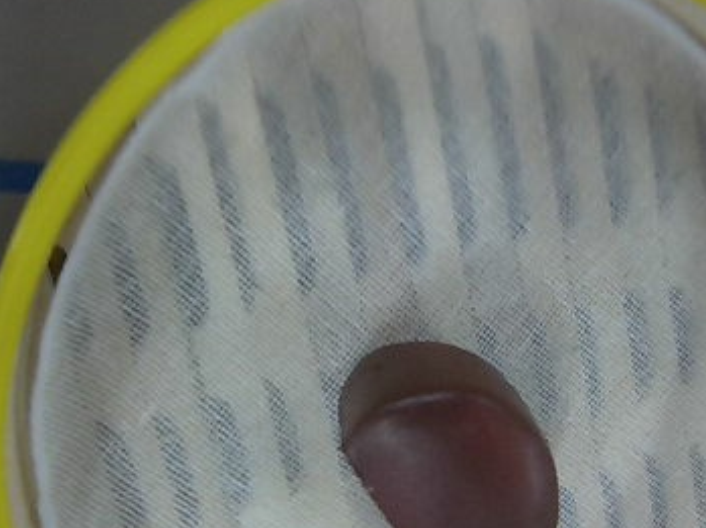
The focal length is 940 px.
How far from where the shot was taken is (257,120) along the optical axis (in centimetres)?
22.2

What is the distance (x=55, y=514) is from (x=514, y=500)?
10.6 centimetres

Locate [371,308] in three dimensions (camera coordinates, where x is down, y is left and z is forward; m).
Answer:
(0.011, -0.005, 0.238)

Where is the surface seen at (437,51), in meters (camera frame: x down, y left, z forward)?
(-0.052, -0.021, 0.226)

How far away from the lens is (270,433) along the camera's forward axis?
241mm

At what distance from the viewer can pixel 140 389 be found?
0.230m

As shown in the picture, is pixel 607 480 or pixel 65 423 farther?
pixel 607 480

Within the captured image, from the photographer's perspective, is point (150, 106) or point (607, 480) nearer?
point (150, 106)

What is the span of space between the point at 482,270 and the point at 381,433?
0.170ft

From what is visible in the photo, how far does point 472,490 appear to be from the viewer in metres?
0.218

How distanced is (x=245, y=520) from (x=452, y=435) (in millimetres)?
62

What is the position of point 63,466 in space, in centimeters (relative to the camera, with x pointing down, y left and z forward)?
(4.7, 6.6, 22.4)

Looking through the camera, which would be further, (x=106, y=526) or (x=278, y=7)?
(x=106, y=526)

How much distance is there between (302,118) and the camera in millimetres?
224

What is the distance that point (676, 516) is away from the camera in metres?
0.264

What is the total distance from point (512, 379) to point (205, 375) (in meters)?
0.080

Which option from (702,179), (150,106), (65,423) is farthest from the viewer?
(702,179)

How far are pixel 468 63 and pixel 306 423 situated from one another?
0.100 metres

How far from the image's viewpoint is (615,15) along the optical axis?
226 mm

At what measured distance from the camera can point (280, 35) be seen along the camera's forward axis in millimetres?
216

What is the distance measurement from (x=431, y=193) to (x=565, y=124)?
0.039m

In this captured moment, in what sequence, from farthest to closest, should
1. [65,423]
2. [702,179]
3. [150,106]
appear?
1. [702,179]
2. [65,423]
3. [150,106]

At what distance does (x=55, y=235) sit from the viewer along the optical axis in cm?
20.0
